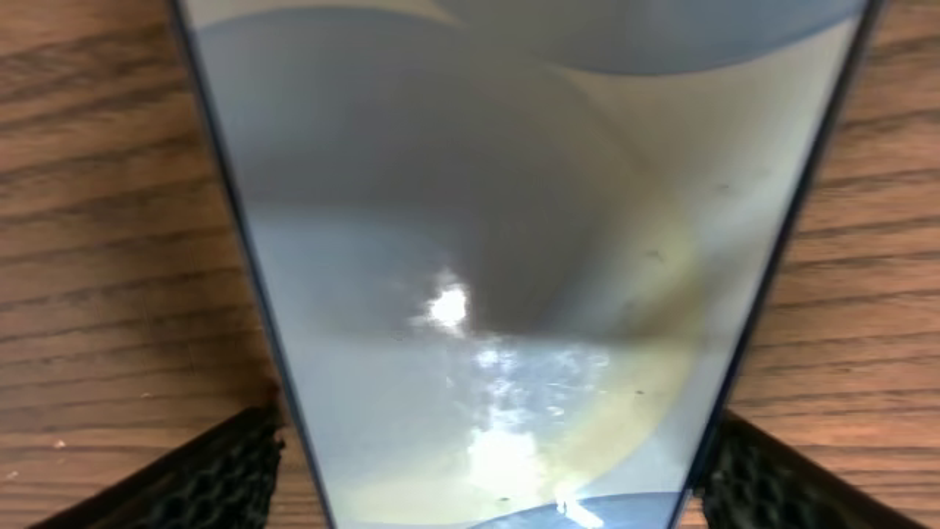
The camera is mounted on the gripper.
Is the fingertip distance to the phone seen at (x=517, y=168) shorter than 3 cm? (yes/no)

no

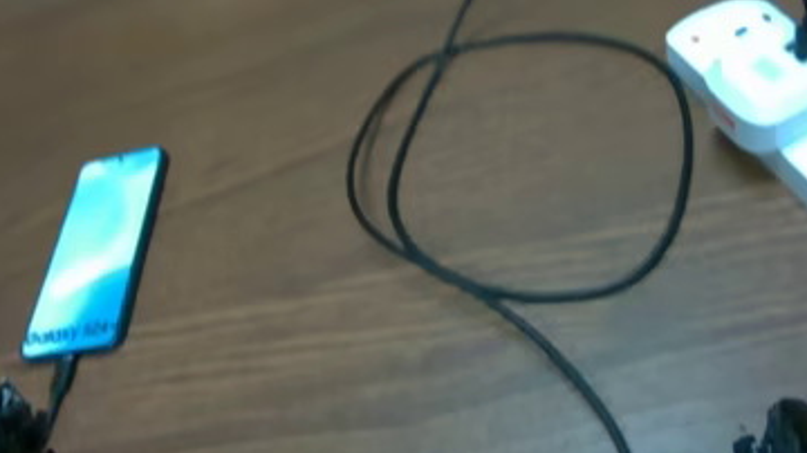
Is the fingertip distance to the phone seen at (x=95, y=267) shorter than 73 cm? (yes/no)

yes

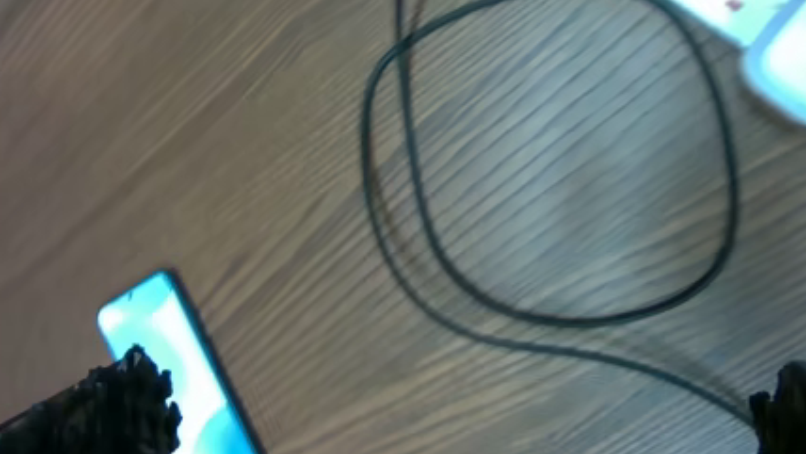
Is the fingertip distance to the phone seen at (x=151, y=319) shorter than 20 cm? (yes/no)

no

